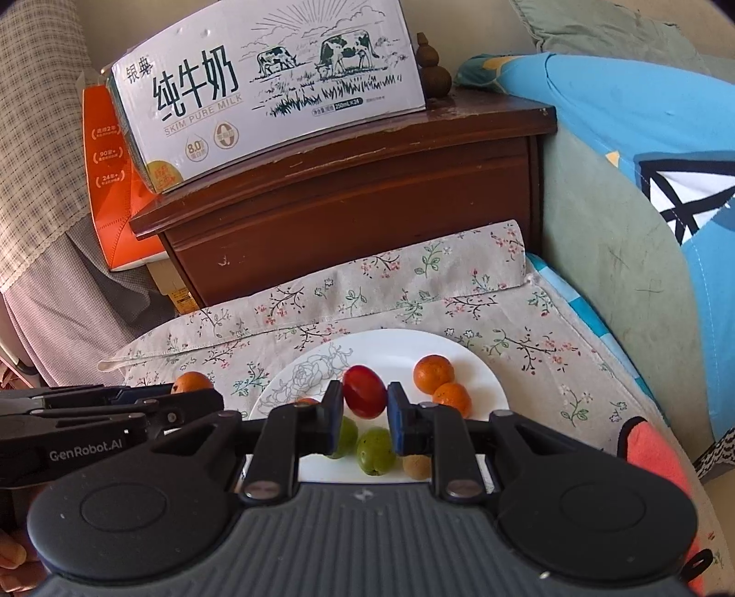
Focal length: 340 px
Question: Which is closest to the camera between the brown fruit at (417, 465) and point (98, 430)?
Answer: point (98, 430)

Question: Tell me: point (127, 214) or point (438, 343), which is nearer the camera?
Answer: point (438, 343)

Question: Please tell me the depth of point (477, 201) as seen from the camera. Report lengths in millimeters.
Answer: 351 mm

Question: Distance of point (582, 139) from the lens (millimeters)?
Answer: 238 mm

